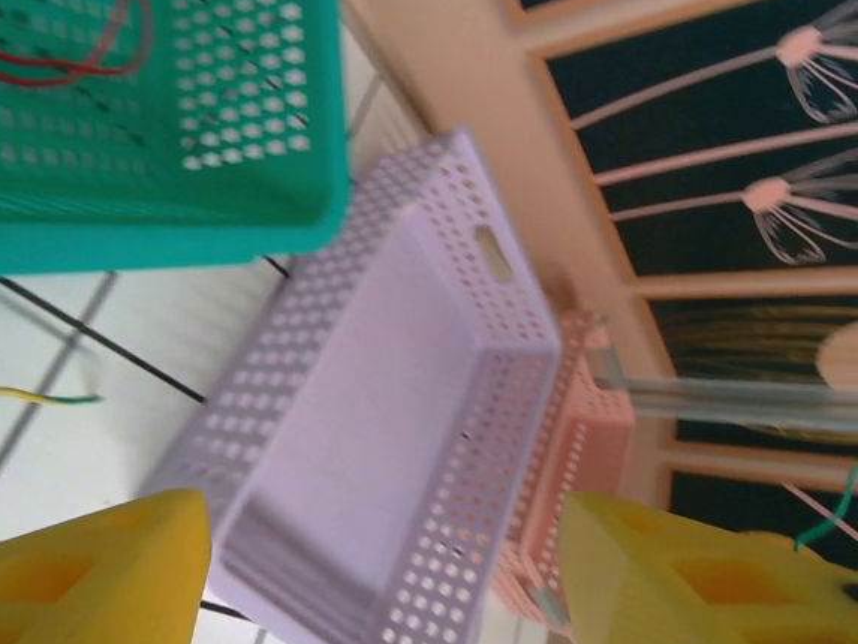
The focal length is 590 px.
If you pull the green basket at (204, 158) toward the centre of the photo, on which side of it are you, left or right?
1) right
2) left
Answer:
1
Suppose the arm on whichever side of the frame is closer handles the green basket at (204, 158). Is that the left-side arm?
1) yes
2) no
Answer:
1
